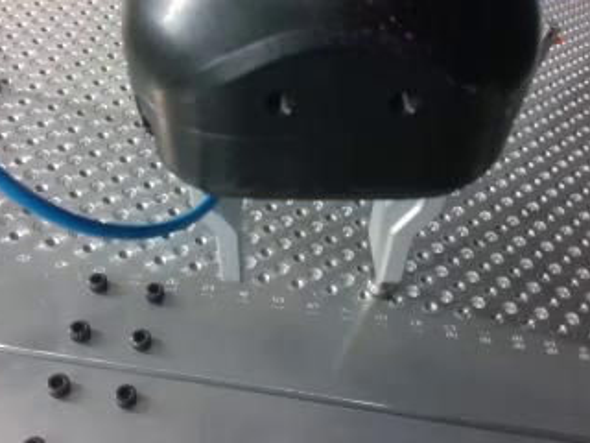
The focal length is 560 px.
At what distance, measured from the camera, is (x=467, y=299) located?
1.132ft

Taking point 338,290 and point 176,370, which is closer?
point 176,370

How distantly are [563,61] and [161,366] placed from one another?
53.7cm

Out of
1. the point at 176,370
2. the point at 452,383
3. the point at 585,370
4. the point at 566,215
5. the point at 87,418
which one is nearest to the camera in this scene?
the point at 87,418

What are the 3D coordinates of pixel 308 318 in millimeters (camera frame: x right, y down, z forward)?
(8, 54, 311)

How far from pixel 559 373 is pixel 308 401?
0.483 ft

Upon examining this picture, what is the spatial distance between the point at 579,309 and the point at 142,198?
0.28 metres

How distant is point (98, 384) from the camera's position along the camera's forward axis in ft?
0.85

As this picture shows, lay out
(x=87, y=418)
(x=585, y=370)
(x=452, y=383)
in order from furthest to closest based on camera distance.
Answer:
1. (x=585, y=370)
2. (x=452, y=383)
3. (x=87, y=418)

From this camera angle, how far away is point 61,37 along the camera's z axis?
455 mm

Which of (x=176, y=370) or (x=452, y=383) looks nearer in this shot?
(x=176, y=370)

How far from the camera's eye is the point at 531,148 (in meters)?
0.48

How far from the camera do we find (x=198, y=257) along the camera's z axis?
12.78 inches

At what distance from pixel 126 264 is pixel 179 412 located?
9.3 cm

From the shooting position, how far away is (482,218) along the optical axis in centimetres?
40.1

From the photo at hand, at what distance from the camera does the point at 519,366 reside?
318 millimetres

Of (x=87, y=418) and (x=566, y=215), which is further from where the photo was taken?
(x=566, y=215)

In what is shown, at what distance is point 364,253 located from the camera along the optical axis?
1.163ft

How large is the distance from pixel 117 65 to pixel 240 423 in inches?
12.22

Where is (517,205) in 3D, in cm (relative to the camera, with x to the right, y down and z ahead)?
(16.2, -1.1, 42.1)

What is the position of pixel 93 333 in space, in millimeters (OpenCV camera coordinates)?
(-101, 56, 276)

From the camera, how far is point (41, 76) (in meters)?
0.41

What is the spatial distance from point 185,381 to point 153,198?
12.8 centimetres
